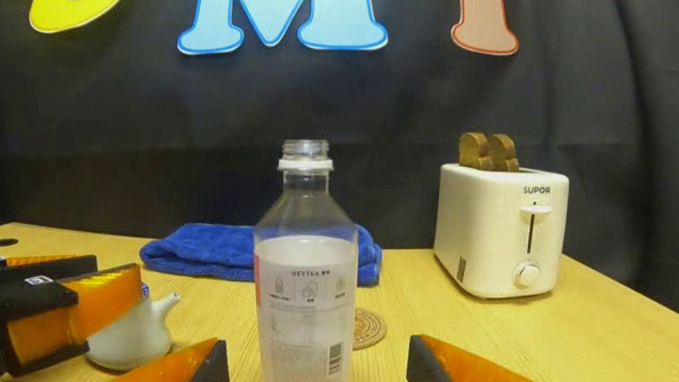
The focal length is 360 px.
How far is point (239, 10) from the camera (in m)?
0.575
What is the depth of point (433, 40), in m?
0.584
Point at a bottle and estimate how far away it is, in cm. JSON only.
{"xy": [304, 283], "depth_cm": 17.6}
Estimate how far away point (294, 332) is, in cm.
18.2
